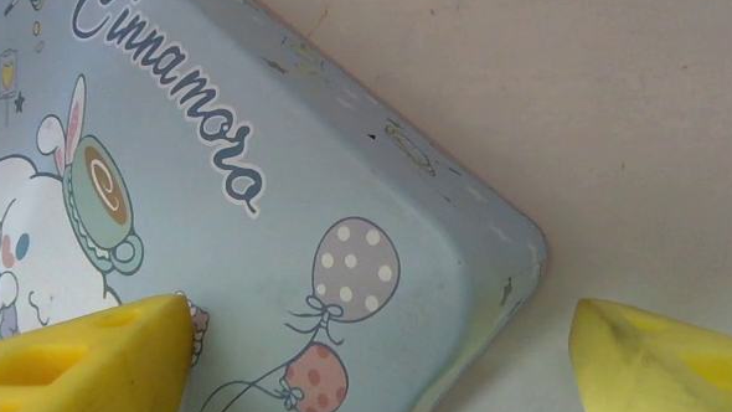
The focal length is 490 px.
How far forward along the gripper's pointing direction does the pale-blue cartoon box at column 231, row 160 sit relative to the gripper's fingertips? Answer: That'd be 15 mm.
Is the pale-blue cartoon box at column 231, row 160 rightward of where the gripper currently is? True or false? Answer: False
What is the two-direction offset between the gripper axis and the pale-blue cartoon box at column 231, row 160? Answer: The gripper should go 30 mm to the left and 27 mm up.
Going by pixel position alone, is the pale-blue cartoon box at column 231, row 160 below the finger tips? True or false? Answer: False.
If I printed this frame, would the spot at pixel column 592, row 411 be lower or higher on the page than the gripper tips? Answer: The spot at pixel column 592, row 411 is lower in the frame.
